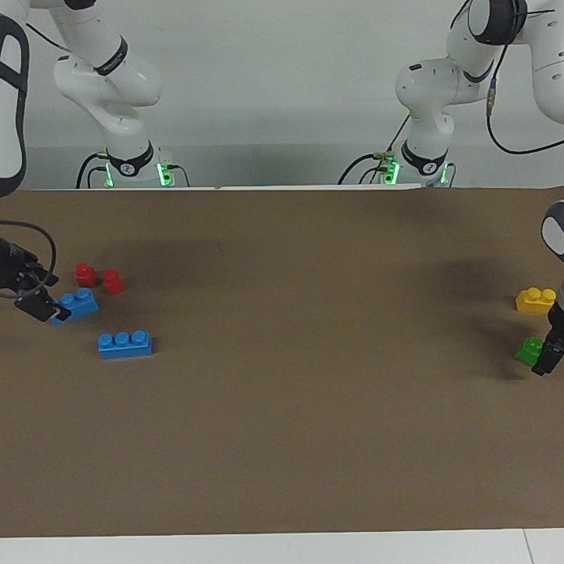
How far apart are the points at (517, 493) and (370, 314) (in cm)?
41.6
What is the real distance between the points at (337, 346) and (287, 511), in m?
0.33
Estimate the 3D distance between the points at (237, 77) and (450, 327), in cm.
116.0
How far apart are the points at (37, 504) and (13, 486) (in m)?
0.05
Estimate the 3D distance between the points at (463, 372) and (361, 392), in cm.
21.0
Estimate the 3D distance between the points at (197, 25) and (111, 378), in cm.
116.2
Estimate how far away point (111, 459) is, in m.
0.84
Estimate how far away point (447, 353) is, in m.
0.97
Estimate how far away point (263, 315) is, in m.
1.02
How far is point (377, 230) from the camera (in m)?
1.17
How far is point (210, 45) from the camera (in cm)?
157.8
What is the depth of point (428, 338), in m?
0.99
